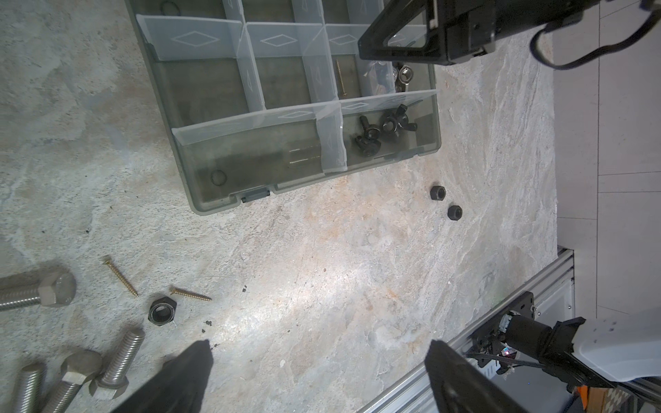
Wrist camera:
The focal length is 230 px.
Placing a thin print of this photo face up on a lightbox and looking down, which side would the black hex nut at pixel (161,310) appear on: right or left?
left
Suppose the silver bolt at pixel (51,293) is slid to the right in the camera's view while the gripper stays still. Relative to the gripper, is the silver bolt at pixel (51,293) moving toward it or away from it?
toward it
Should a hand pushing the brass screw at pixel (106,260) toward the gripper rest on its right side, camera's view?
no
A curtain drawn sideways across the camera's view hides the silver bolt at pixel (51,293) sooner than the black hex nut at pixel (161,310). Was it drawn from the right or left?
left
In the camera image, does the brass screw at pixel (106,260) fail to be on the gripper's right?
yes
